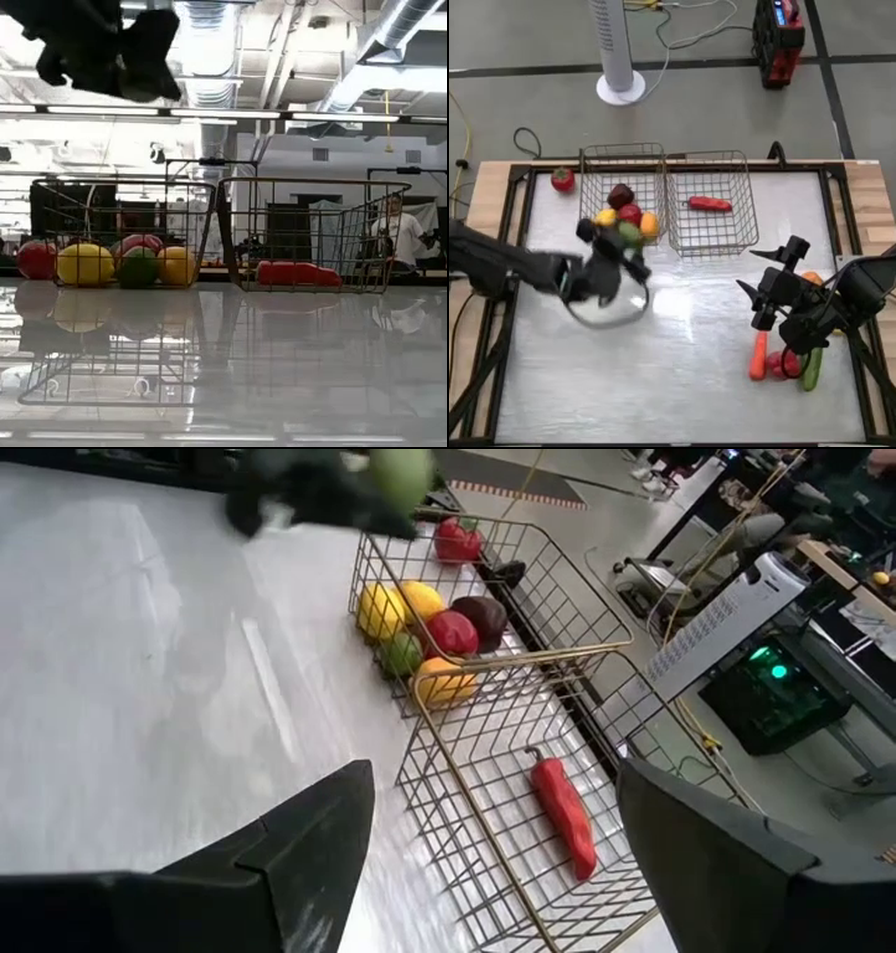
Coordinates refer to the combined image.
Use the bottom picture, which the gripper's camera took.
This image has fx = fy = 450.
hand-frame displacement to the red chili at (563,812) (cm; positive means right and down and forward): [10.2, 21.0, 29.5]
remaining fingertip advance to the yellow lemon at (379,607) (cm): 41.4
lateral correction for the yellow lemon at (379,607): left
